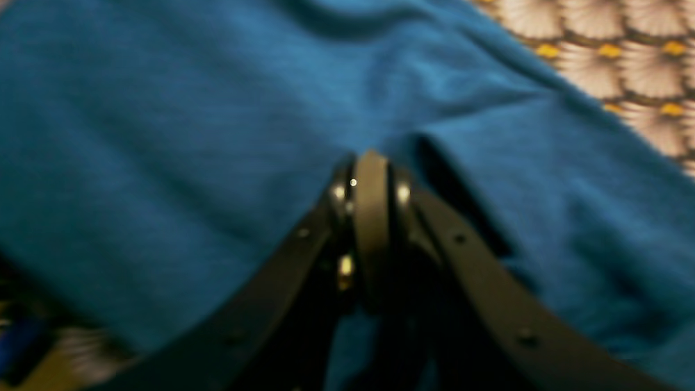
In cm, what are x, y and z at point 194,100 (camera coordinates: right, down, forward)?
(-5.1, -3.2, 13.7)

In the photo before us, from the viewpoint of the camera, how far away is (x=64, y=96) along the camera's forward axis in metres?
0.134

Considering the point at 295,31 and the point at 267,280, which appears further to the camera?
the point at 295,31

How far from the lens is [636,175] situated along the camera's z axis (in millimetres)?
150

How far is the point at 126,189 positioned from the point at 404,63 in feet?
0.355

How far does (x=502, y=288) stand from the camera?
2.56 inches

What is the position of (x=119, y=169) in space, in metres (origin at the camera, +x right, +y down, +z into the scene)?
(-0.072, -0.008, 0.129)

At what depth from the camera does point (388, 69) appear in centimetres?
15.2

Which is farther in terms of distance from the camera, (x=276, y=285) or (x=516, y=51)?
(x=516, y=51)

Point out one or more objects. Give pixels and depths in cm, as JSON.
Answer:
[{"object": "blue fabric", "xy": [147, 97], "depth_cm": 13.6}]

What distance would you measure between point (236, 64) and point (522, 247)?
12.1 cm

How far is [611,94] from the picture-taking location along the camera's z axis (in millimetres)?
156

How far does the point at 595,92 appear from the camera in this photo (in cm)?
15.6

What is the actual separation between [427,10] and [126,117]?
118 millimetres

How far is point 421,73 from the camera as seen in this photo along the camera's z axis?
15.1 cm

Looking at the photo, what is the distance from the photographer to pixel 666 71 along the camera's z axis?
15.7 centimetres

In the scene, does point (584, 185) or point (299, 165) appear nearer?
point (299, 165)

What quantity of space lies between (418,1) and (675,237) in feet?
0.472
